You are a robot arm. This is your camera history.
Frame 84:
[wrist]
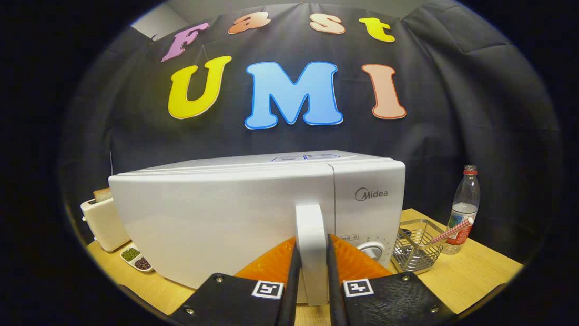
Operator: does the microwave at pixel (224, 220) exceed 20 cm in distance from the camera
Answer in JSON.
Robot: {"value": false}
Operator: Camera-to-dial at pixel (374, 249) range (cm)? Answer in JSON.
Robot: {"value_cm": 12.7}
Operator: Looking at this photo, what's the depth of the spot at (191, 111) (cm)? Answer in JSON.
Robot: {"value_cm": 58.4}
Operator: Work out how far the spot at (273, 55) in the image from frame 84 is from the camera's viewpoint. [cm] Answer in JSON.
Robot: {"value_cm": 57.1}
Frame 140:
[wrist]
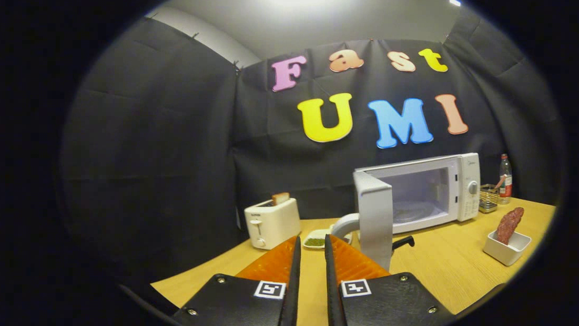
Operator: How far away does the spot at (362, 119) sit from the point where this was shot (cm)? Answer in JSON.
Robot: {"value_cm": 84.6}
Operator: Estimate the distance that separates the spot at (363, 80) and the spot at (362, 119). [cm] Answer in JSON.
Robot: {"value_cm": 32.1}
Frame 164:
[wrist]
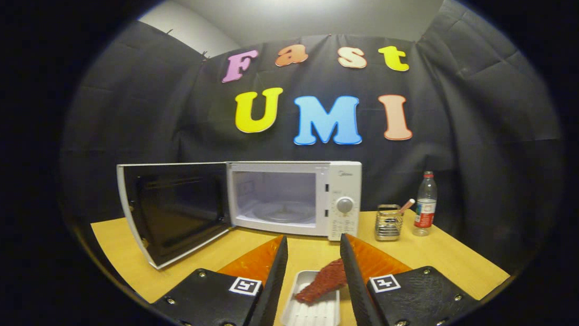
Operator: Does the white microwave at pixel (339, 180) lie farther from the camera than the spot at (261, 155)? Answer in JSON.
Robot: {"value": false}
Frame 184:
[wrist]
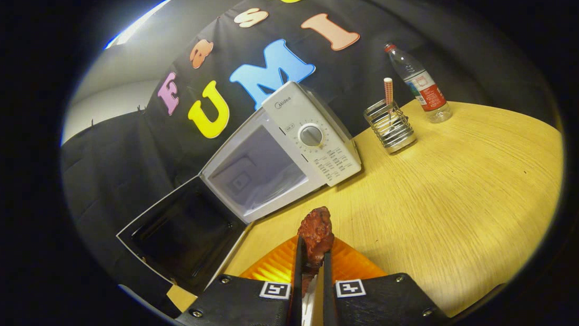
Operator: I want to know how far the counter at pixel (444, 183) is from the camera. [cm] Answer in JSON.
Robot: {"value_cm": 13.8}
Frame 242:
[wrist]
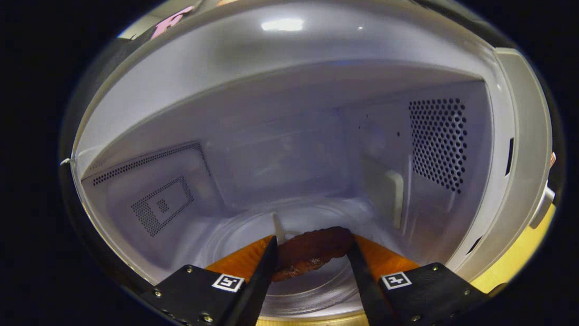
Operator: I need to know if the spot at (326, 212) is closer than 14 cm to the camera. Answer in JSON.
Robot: {"value": false}
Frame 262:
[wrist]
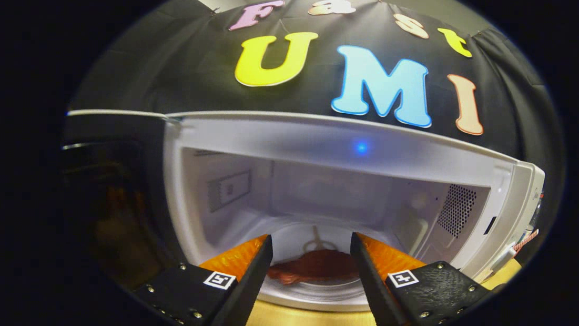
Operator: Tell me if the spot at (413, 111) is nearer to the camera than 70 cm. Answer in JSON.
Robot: {"value": true}
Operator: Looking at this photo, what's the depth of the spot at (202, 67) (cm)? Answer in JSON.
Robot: {"value_cm": 59.8}
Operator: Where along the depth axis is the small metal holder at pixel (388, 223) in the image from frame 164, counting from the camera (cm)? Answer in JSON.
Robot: {"value_cm": 37.1}
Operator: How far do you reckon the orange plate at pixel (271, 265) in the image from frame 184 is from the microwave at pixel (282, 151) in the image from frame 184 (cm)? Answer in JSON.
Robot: {"value_cm": 30.2}
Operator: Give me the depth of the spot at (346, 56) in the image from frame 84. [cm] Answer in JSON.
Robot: {"value_cm": 56.4}
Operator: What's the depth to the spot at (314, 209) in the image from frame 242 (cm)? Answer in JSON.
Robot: {"value_cm": 25.8}
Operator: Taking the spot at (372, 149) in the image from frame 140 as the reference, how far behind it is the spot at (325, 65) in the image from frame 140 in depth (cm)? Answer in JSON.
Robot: {"value_cm": 18.2}
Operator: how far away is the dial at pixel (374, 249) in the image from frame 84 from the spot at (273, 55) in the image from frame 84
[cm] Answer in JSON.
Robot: {"value_cm": 75.6}
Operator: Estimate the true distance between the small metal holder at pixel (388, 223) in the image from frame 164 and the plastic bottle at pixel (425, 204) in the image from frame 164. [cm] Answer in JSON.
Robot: {"value_cm": 12.4}
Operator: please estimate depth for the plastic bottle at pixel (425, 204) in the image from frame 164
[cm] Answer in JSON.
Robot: {"value_cm": 34.8}
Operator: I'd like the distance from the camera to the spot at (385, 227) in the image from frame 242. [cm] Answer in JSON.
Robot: {"value_cm": 16.5}
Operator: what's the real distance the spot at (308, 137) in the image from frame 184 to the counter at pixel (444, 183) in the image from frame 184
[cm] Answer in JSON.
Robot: {"value_cm": 23.4}
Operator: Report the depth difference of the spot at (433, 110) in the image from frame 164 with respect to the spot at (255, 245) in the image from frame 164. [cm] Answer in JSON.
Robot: {"value_cm": 24.8}
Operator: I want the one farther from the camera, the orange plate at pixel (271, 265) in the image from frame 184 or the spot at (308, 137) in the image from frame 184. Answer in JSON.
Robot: {"value": "spot at (308, 137) in the image from frame 184"}
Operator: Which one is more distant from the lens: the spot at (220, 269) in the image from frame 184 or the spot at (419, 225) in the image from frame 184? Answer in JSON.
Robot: {"value": "spot at (220, 269) in the image from frame 184"}
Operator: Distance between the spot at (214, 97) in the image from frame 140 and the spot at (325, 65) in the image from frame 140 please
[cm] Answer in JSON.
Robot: {"value_cm": 79.1}
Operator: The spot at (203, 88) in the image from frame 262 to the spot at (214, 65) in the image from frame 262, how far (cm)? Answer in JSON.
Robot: {"value_cm": 13.5}
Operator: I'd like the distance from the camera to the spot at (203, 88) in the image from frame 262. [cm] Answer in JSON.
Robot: {"value_cm": 59.2}
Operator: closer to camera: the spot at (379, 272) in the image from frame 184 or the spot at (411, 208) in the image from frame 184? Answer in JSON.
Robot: {"value": "spot at (379, 272) in the image from frame 184"}
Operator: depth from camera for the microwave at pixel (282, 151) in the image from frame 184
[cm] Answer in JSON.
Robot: {"value_cm": 37.5}
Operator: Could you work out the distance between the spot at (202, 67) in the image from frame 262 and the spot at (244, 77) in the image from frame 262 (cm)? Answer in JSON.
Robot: {"value_cm": 28.3}
